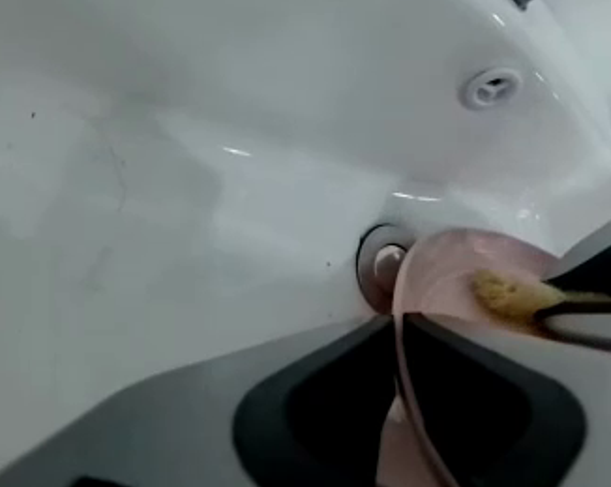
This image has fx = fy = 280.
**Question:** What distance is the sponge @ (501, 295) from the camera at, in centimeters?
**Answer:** 14.9 centimeters.

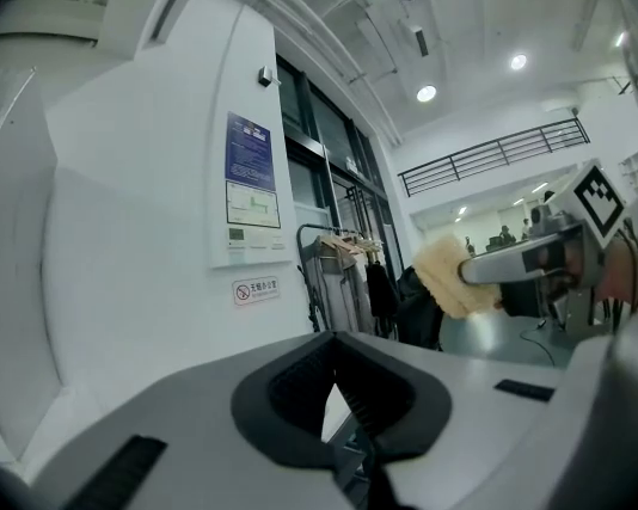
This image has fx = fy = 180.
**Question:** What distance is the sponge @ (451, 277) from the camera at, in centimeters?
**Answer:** 15.4 centimeters.

